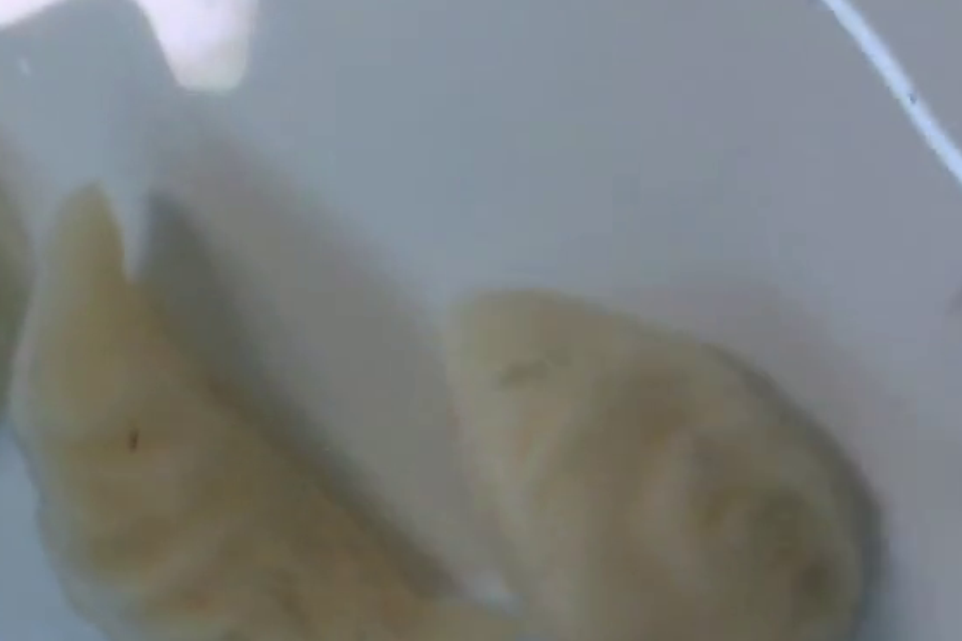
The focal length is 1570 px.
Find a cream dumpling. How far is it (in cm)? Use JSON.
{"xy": [675, 532], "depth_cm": 14.1}
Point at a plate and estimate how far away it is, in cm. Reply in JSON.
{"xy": [950, 49], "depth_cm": 12.9}
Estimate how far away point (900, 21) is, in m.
0.130
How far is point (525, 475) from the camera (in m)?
0.146
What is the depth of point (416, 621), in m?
0.159
